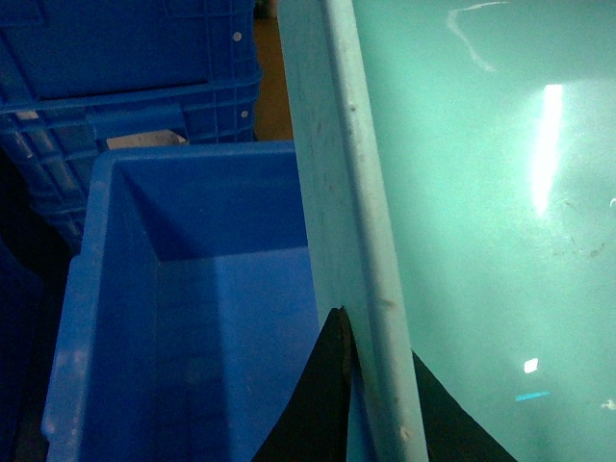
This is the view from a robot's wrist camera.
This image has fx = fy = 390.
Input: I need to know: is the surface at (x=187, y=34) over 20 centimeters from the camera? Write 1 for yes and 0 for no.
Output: 1
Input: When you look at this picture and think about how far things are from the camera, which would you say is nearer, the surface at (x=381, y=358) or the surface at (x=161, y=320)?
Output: The surface at (x=381, y=358)
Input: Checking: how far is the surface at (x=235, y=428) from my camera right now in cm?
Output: 37.4 centimeters
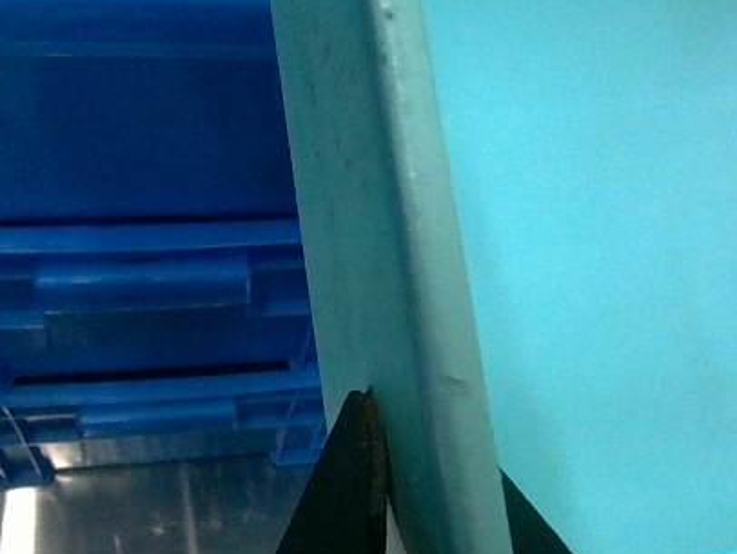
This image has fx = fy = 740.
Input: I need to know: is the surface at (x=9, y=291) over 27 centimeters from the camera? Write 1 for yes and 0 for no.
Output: 1
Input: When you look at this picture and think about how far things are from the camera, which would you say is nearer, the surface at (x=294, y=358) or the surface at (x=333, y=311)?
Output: The surface at (x=333, y=311)
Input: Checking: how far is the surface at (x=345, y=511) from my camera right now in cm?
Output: 7.4 centimeters
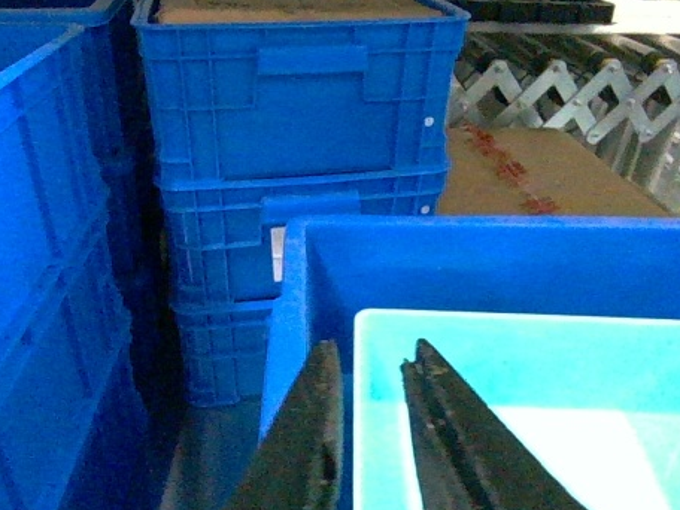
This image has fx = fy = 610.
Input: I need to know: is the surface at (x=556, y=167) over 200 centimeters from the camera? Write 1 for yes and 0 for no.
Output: 0
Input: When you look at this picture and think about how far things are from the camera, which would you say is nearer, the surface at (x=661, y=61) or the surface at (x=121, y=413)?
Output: The surface at (x=121, y=413)
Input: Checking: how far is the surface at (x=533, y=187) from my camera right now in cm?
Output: 94.0 centimeters
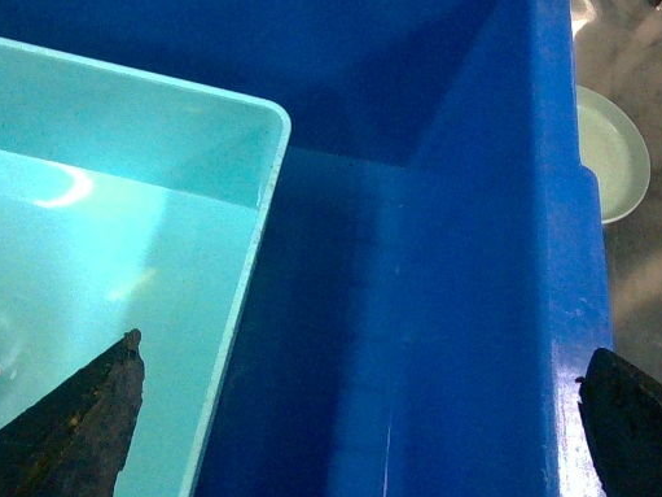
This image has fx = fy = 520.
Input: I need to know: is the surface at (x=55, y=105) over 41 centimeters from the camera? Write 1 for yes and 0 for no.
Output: 0
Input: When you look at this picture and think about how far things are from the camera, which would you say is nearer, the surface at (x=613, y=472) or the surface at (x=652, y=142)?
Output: The surface at (x=613, y=472)
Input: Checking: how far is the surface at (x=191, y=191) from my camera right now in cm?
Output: 31.5 centimeters
